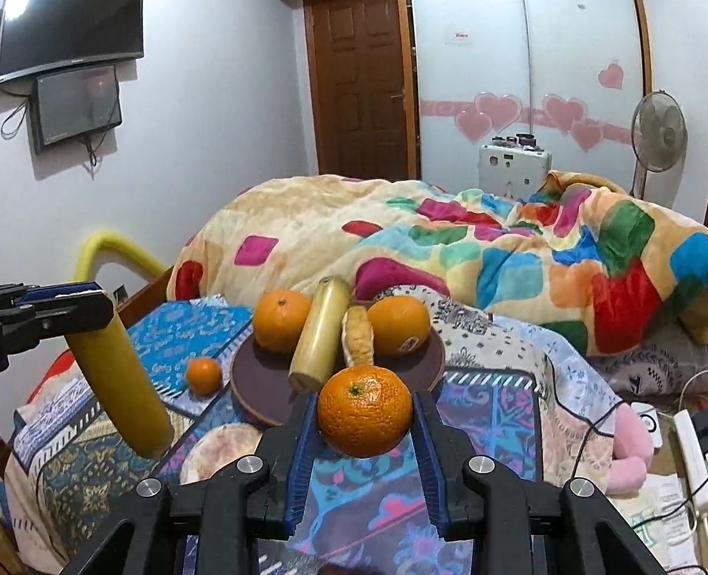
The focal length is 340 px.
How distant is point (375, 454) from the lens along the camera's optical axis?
0.336ft

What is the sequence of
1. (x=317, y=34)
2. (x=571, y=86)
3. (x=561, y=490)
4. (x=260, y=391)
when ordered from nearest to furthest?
(x=561, y=490), (x=260, y=391), (x=571, y=86), (x=317, y=34)

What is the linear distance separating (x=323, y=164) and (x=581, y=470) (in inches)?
114.65

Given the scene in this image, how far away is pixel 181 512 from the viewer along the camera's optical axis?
58 mm

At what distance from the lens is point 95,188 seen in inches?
41.55

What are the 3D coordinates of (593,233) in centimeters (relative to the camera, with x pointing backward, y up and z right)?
(-59.9, 13.1, 51.7)

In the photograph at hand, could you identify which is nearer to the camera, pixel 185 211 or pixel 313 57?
pixel 185 211

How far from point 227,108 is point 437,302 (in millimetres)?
1969

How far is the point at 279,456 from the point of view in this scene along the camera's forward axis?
79mm

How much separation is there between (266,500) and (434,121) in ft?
7.097

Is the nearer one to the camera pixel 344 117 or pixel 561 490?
pixel 561 490

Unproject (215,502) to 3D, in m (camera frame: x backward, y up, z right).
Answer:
(-0.059, -0.046, -0.031)

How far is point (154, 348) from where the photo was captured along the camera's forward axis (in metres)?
0.373

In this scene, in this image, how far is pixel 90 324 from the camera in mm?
129

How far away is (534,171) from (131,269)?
1960 mm

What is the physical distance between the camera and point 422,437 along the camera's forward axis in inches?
3.53

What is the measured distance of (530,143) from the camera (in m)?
1.510

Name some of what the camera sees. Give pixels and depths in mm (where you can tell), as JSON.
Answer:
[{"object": "power strip", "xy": [695, 449]}, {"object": "blue patterned cloth", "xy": [487, 405], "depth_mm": 250}, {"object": "peeled pomelo segment", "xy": [218, 447], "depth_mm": 214}, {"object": "colourful blanket", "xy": [481, 252], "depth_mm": 578}, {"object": "brown plate", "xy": [256, 389], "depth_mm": 279}, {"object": "pomelo slice", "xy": [359, 337], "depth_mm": 250}]
